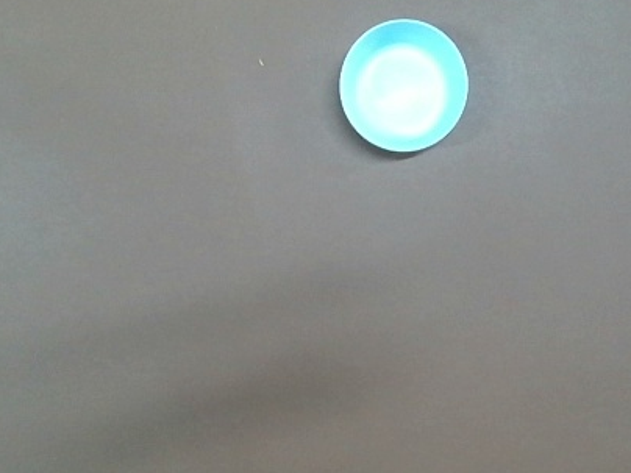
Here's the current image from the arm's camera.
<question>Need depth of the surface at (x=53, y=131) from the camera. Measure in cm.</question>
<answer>64.2 cm.</answer>
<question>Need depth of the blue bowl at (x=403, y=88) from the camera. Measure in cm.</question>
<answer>60.7 cm.</answer>
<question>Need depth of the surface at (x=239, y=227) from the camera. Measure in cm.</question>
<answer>63.4 cm.</answer>
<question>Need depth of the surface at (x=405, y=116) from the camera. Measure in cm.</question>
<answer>60.9 cm.</answer>
